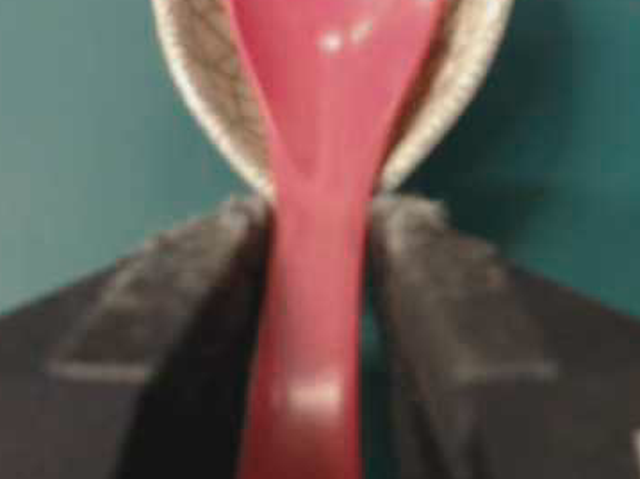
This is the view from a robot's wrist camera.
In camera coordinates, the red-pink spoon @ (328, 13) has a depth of 198 millimetres.
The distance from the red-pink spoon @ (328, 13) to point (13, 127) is 62 millimetres.
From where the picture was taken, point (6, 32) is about 223 millimetres away.
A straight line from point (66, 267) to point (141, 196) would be 18 millimetres long.
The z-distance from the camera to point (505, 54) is 219 millimetres.
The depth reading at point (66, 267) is 199 millimetres.
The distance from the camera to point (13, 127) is 213 millimetres.
